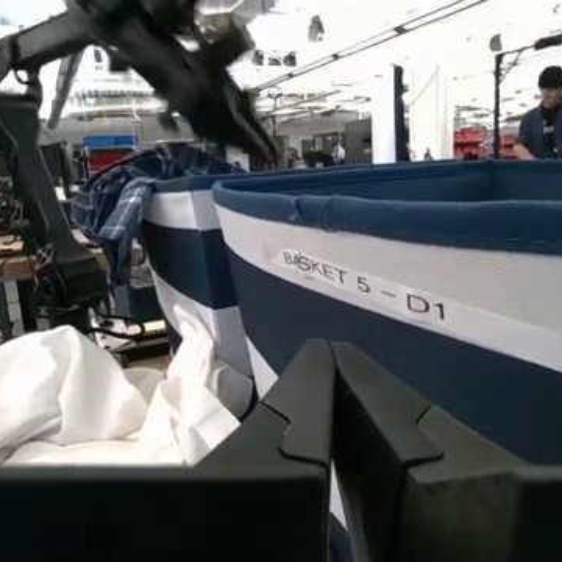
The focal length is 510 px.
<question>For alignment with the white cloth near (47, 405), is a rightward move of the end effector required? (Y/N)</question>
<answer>N</answer>
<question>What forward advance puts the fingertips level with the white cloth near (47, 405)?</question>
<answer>Something like 25.4 cm.</answer>
